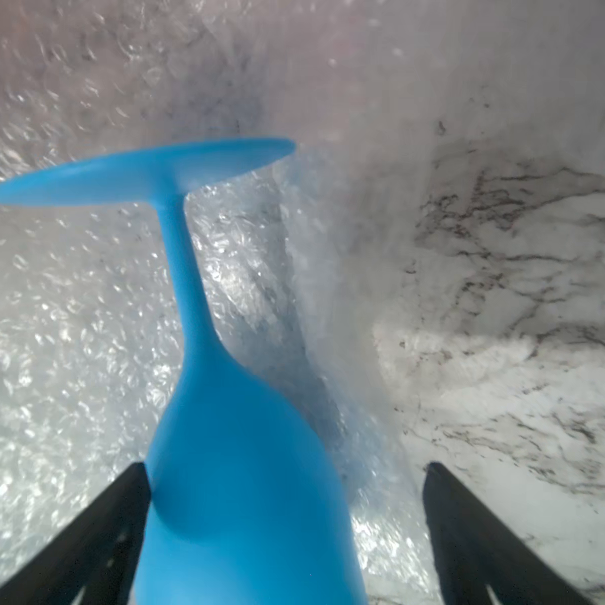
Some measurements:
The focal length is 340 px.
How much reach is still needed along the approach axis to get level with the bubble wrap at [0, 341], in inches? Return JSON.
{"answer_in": 3}
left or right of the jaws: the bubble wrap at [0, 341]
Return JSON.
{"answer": "left"}
